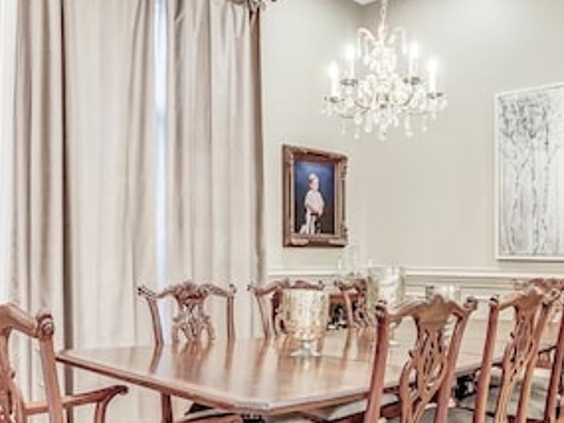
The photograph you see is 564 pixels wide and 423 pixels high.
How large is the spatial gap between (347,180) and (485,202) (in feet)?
4.10

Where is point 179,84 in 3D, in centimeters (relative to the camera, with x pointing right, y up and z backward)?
(-65, 81, -452)

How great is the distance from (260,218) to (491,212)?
5.75ft

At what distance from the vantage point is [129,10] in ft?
14.0

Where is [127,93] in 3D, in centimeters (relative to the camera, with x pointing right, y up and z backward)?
(-91, 69, -422)

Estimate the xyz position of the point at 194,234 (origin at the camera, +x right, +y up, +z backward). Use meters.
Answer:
(-0.56, -0.16, -4.50)

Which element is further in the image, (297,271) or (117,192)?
(297,271)

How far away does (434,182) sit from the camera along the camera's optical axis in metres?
5.45

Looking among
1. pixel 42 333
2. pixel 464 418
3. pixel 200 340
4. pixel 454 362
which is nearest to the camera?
pixel 42 333

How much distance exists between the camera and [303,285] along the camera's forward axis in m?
3.35

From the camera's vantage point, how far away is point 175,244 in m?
4.40

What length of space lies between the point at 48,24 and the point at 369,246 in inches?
124

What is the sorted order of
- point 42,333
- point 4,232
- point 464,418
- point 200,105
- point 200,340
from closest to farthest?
point 42,333 < point 464,418 < point 200,340 < point 4,232 < point 200,105

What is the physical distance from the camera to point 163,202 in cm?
441

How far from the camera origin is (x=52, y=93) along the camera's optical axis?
3838 millimetres

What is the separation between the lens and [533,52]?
16.0 ft

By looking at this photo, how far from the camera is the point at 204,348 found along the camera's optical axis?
9.03 feet

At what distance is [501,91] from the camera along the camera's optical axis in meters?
5.03

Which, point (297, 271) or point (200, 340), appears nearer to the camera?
point (200, 340)

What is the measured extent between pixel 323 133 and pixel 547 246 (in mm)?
2019

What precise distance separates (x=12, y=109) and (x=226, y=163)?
4.63 feet

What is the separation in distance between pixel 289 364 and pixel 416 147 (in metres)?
3.66
